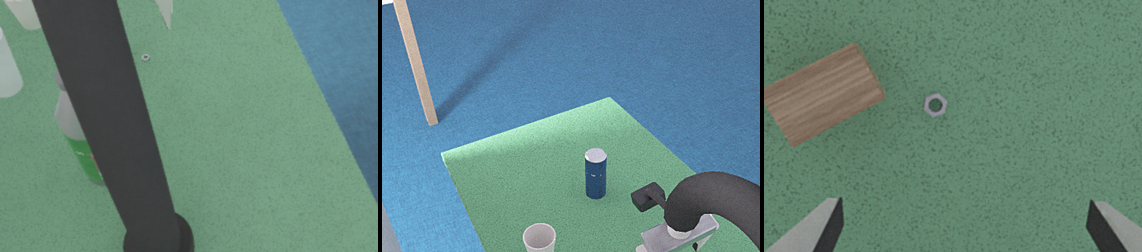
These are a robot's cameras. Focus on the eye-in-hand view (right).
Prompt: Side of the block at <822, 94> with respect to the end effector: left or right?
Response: left

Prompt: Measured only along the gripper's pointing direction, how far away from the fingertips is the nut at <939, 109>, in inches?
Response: about 3.2 inches

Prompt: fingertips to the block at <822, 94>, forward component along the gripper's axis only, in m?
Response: about 0.051 metres

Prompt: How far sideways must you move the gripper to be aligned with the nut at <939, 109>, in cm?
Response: 1.1 centimetres left

